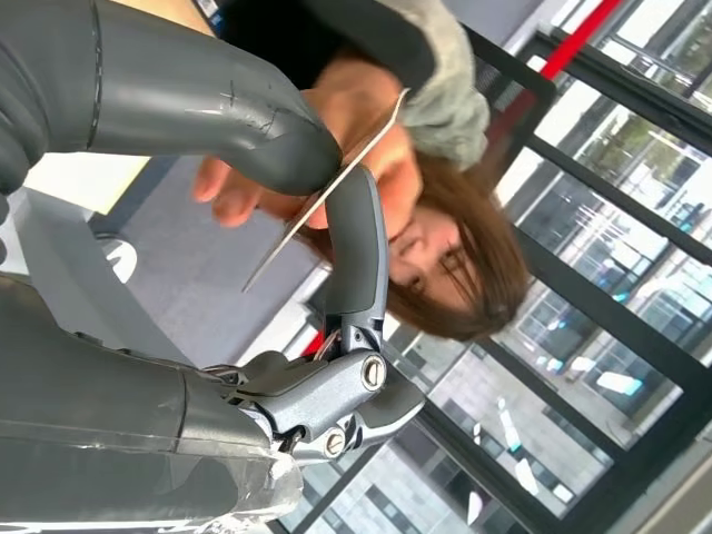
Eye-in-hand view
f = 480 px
**Estimate depth: the spot at pixel (x=310, y=310).
A. 6.57 m
B. 1.08 m
C. 3.60 m
D. 1.97 m**
C

**Which is the closer of the two, the spot at pixel (x=658, y=171) or the spot at pixel (x=495, y=71)?
A. the spot at pixel (x=658, y=171)
B. the spot at pixel (x=495, y=71)**
B

**Which one is more distant from the lens: the spot at pixel (x=249, y=350) or the spot at pixel (x=663, y=435)?
A. the spot at pixel (x=663, y=435)
B. the spot at pixel (x=249, y=350)**
B

**Distance from the spot at pixel (x=495, y=71) to the spot at pixel (x=659, y=337)?
A. 2.75 m
B. 5.36 m**
A

**Please report the distance between the lens and the spot at pixel (x=659, y=337).
A. 1.83 m
B. 0.64 m
C. 1.08 m
D. 3.08 m**
D

**How far is the spot at pixel (x=564, y=385) from me, looking through this camera?
A. 6.10 m
B. 1.67 m
C. 3.19 m**
C

**Straight-line distance, the spot at pixel (x=658, y=171) to the spot at pixel (x=564, y=385)?
A. 1.08 m
B. 0.76 m
C. 1.55 m
D. 2.21 m**
C

